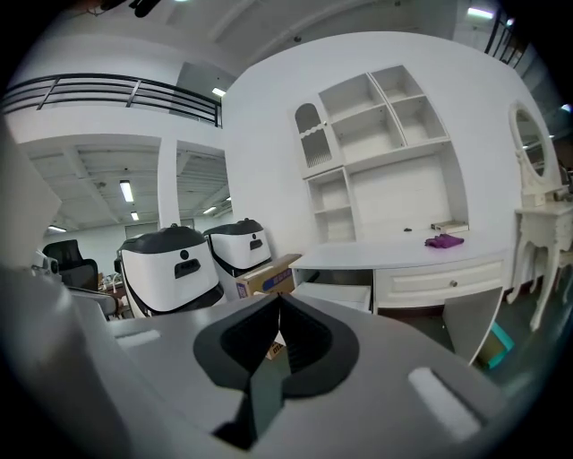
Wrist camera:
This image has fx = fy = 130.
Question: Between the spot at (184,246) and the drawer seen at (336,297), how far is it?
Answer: 80.4cm

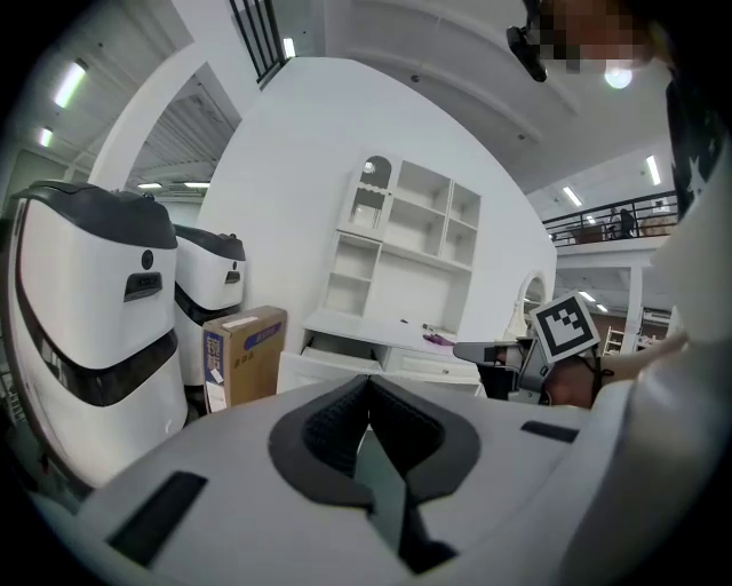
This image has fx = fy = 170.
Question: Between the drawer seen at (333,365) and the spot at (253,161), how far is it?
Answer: 170.2cm

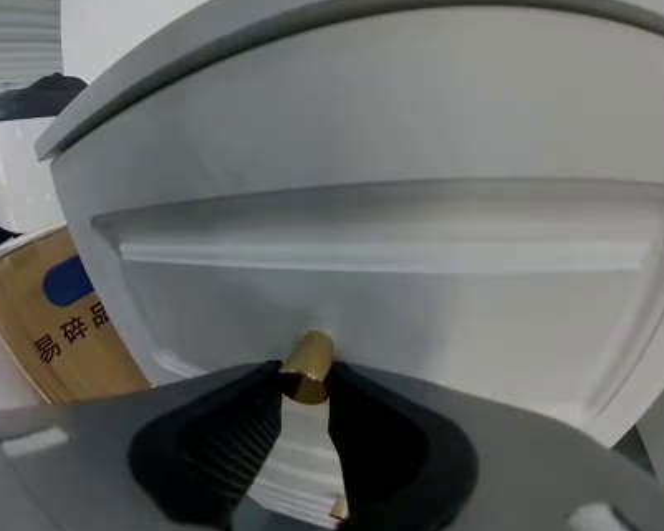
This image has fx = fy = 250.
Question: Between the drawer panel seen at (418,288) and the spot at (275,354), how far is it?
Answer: 7.3cm

